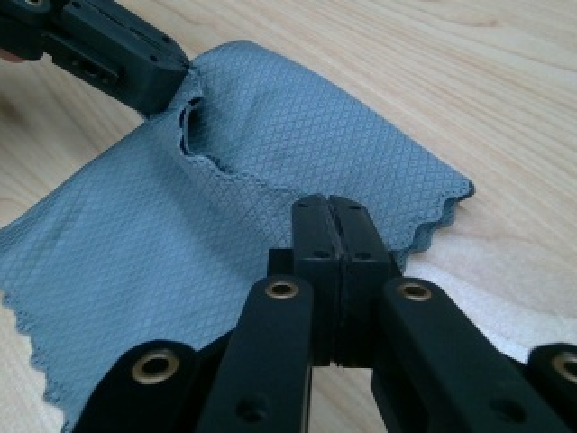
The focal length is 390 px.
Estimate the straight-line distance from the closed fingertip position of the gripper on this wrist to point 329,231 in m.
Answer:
0.026

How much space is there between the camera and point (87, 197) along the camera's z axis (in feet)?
0.502

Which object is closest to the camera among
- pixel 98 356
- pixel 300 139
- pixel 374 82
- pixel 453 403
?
pixel 453 403

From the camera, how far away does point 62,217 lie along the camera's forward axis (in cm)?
14.8

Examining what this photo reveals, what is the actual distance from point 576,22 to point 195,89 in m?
0.182

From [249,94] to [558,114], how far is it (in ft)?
0.409

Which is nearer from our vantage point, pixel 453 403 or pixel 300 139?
pixel 453 403

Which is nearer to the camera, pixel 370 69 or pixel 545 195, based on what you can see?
pixel 545 195

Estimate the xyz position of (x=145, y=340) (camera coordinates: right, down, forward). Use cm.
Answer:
(-4.2, 3.6, 11.5)

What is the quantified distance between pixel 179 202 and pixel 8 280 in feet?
0.224

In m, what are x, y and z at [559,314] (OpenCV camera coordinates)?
(0.083, 0.030, 0.118)

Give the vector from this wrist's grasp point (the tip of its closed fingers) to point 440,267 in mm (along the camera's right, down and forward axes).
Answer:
(40, 10, 16)

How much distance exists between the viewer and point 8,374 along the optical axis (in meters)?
0.127

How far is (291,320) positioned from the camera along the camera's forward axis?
6.3cm

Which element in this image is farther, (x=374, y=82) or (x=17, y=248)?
(x=374, y=82)

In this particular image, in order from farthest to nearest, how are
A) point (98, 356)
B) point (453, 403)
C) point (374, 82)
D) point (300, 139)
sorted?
point (374, 82) > point (300, 139) > point (98, 356) > point (453, 403)

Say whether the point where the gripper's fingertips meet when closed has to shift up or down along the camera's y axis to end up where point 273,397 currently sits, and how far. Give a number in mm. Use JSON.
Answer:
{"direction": "down", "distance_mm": 16}

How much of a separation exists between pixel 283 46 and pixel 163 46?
7.5cm

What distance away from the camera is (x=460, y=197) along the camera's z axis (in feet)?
0.364

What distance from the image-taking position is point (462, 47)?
18.2 centimetres

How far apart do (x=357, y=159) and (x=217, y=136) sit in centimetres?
5.4

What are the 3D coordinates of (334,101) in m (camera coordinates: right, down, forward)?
(0.016, -0.040, 0.138)

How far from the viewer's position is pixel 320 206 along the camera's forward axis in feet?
0.319

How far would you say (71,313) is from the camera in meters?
0.131

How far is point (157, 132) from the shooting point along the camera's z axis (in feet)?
0.464

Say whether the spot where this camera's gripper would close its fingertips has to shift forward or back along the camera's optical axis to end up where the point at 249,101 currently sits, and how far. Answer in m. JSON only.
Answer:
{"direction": "forward", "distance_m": 0.032}

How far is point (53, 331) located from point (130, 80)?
8.9 cm
